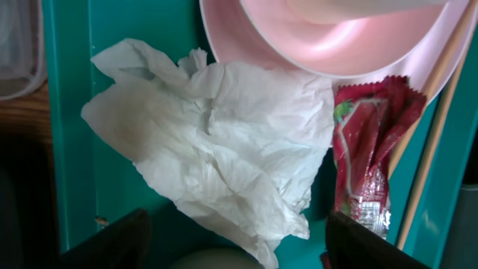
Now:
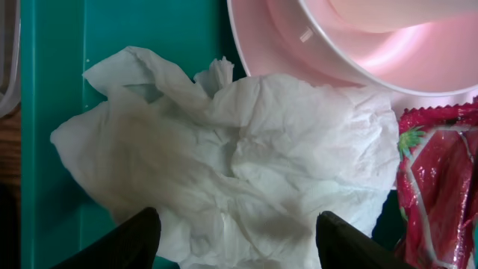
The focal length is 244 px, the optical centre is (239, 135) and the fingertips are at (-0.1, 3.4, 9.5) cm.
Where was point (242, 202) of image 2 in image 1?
[218, 154]
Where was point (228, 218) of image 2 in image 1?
[210, 166]
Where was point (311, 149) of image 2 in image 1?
[265, 116]
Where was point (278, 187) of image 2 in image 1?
[243, 144]
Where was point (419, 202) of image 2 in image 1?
[346, 155]
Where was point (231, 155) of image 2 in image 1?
[207, 121]
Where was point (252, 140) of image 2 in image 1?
[221, 108]
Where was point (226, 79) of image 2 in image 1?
[201, 64]
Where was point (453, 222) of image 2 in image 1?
[364, 168]
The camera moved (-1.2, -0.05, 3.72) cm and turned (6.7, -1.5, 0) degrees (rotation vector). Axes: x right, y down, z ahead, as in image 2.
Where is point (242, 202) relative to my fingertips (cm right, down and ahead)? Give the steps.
Match in image 1: (218, 154)
Lens distortion: small
Without the rotation = (218, 154) rotated by (-6.7, 1.5, 0) degrees = (224, 183)
Shift in y = 183 - 202 = -19 px
Pixels from centre = 183 - 135 = 48 px
Depth = (focal length * move down - pixels from centre * move ahead) / shift = (244 * (-0.05) - 48 * 3.72) / (-19) = (-12.2 - 178.56) / (-19) = -190.76 / (-19) = 10.0 cm
Right of the camera = (x - centre x) * depth / focal length = (242 - 239) * 10.0 / 244 = 0.1 cm
Down from the camera = (y - centre y) * depth / focal length = (202 - 135) * 10.0 / 244 = 2.7 cm
From the fingertips = (right, down, depth) - fingertips = (0.1, 2.7, 10.0) - (-0.1, 3.4, 9.5) = (0.2, -0.7, 0.5) cm
Between the fingers? maybe
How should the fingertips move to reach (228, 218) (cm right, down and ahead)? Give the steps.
Match in image 1: (210, 166)
Lens distortion: small
Without the rotation = (210, 166) rotated by (-6.7, 1.5, 0) degrees = (216, 195)
Shift in y = 195 - 218 = -23 px
Pixels from centre = 195 - 135 = 60 px
Depth = (focal length * move down - pixels from centre * move ahead) / shift = (244 * (-0.05) - 60 * 3.72) / (-23) = (-12.2 - 223.2) / (-23) = -235.4 / (-23) = 10.2 cm
Right of the camera = (x - centre x) * depth / focal length = (228 - 239) * 10.2 / 244 = -0.5 cm
Down from the camera = (y - centre y) * depth / focal length = (218 - 135) * 10.2 / 244 = 3.5 cm
From the fingertips = (right, down, depth) - fingertips = (-0.5, 3.5, 10.2) - (-0.1, 3.4, 9.5) = (-0.4, 0.1, 0.7) cm
Between the fingers? maybe
